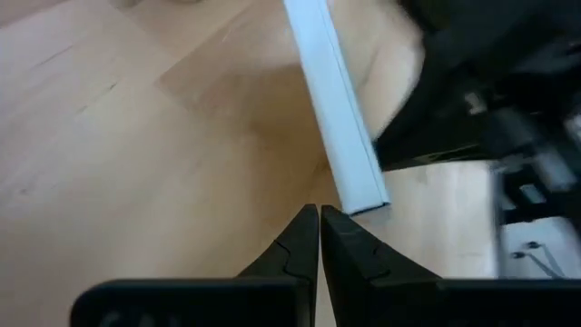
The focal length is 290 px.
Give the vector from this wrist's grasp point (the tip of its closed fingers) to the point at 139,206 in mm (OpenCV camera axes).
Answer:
(-74, -2, 13)

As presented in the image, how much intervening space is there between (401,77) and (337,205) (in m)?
0.164

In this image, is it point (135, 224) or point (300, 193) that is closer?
point (135, 224)

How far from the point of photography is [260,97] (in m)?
0.178

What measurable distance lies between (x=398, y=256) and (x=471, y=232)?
0.226 meters

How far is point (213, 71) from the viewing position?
16.7 centimetres

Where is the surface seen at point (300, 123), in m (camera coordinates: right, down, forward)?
(0.005, -0.027, 0.187)

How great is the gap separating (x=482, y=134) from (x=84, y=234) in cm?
18.8

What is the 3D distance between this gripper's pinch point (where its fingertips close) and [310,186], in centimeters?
6.4

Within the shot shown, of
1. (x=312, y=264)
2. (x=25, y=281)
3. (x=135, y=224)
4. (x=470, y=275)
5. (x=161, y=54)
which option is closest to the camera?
(x=312, y=264)

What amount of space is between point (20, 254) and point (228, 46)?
141 millimetres

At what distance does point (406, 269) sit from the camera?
6.1 cm

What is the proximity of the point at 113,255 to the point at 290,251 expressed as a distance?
3.19 inches

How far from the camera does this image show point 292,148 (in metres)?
0.176

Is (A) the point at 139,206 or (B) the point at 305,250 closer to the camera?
(B) the point at 305,250

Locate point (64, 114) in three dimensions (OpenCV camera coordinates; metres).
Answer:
(-0.096, -0.021, 0.122)

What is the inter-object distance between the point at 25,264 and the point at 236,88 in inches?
4.78

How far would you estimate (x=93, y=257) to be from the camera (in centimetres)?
10.8

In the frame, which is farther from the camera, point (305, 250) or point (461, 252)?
point (461, 252)

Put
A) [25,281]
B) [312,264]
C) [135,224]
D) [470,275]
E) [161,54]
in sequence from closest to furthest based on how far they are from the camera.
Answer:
[312,264] → [25,281] → [135,224] → [161,54] → [470,275]

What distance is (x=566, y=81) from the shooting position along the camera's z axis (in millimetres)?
132

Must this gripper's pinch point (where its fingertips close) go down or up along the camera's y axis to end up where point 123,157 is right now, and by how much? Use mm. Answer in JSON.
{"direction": "up", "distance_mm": 23}

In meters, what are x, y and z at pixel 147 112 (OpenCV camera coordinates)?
(-0.070, -0.026, 0.140)

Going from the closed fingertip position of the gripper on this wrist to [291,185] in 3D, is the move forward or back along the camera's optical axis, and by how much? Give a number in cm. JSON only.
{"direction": "forward", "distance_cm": 5.6}

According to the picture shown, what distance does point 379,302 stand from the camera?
0.173 ft

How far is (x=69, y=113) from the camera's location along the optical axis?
12.3 centimetres

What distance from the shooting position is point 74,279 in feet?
0.337
